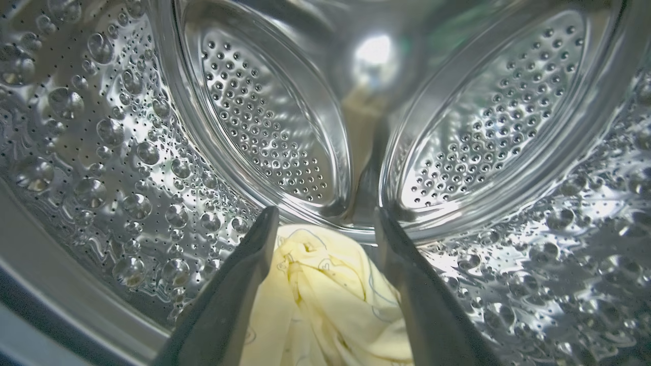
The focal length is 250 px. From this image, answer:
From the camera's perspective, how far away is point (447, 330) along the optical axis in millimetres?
56

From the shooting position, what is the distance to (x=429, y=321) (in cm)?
5.9

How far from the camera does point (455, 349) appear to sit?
0.052 meters

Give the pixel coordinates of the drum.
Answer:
[127, 152]

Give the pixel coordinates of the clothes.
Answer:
(325,300)
